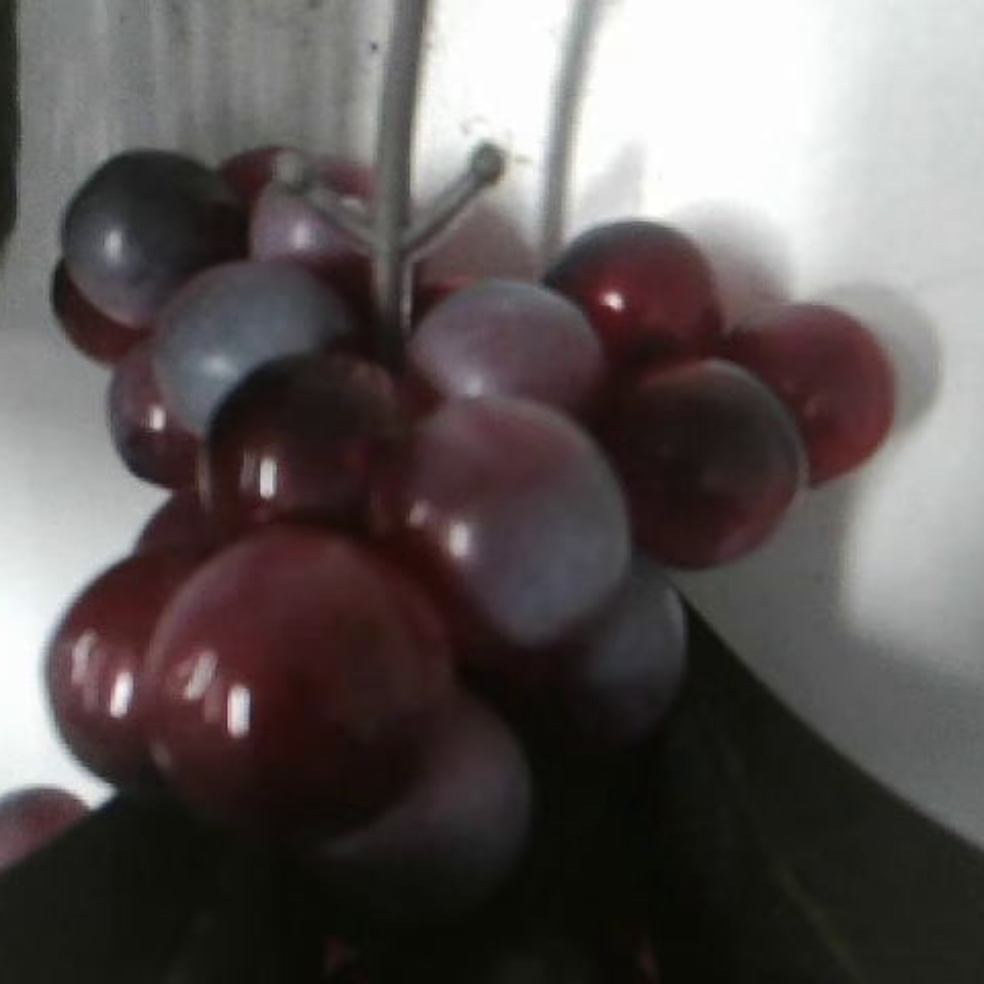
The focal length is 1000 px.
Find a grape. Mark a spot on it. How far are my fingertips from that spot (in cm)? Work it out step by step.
Where the fingertips would meet: at (495, 665), depth ≈ 12.1 cm
Grape: at (152, 220), depth ≈ 10.5 cm
Forward = object depth - fingertip depth = 10.5 - 12.1 = -1.6 cm
Right of the fingertips ≈ -3.5 cm
Down from the fingertips ≈ -5.0 cm
Straight-line distance = √(forward² + right² + down²) = √((-1.6)² + (-3.5)² + (-5.0)²) = 6.3 cm
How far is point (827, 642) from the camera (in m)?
0.113
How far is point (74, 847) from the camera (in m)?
0.071
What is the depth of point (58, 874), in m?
0.067
